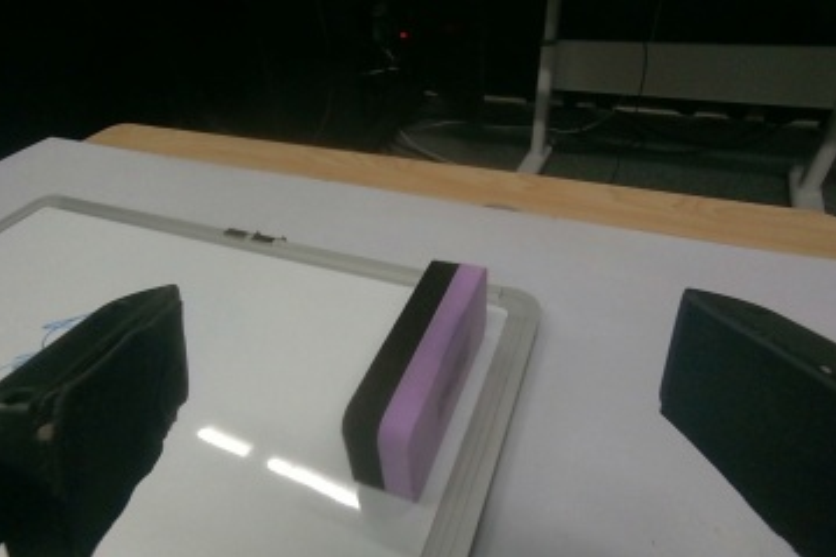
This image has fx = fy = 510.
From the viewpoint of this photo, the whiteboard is 22.4 cm away.
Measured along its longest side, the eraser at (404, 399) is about 11.0 cm.
